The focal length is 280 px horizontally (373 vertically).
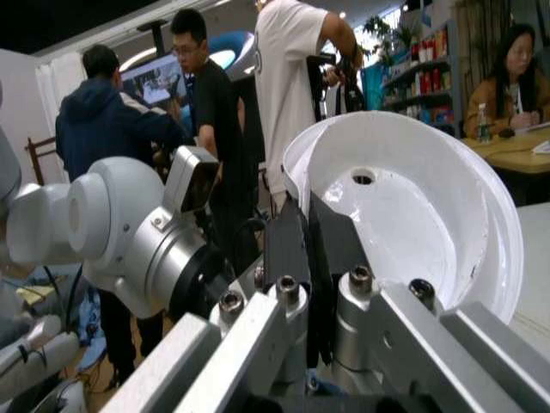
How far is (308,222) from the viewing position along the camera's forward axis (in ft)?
0.410

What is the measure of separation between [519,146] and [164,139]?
1.762 m

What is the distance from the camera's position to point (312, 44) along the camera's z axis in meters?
1.005

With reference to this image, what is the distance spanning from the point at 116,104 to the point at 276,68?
2.631ft

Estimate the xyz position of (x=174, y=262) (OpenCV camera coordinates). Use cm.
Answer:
(-8.3, 3.5, 23.2)

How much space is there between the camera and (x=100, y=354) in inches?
73.52

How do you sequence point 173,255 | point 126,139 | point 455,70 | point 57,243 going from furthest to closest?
point 455,70 → point 126,139 → point 57,243 → point 173,255

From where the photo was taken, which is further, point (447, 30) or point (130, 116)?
point (447, 30)

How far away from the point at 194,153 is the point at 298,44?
0.919 meters

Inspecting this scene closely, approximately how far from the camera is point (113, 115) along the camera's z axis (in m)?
1.320

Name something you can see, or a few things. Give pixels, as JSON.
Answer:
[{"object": "white round cup lid", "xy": [412, 207]}]

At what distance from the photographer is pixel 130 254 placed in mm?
243

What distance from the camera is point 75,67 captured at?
270.8 centimetres

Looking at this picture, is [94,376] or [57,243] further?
[94,376]

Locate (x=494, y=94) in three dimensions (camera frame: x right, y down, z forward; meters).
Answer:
(1.417, -0.543, 1.773)

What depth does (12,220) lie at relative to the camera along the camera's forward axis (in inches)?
12.93

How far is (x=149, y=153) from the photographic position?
4.772 feet

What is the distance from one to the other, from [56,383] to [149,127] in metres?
1.181
